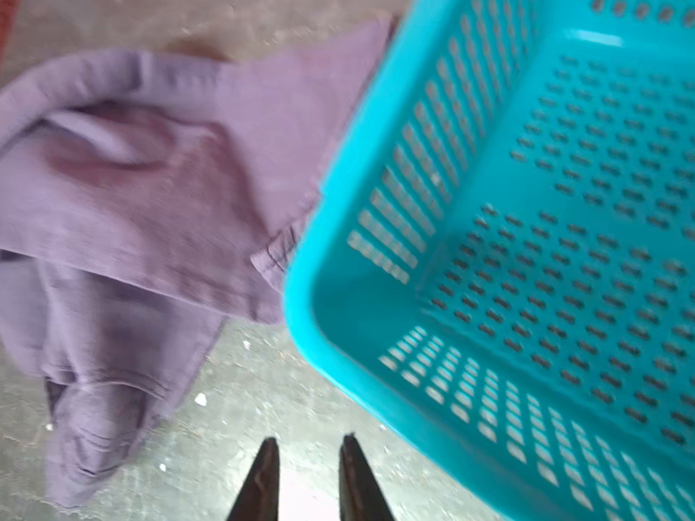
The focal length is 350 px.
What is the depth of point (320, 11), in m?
0.309
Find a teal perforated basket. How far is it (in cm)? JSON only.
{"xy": [546, 290], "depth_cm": 20.7}
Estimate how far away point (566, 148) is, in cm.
21.5
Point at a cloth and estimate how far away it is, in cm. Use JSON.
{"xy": [139, 167], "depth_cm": 27.6}
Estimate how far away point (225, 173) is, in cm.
29.5
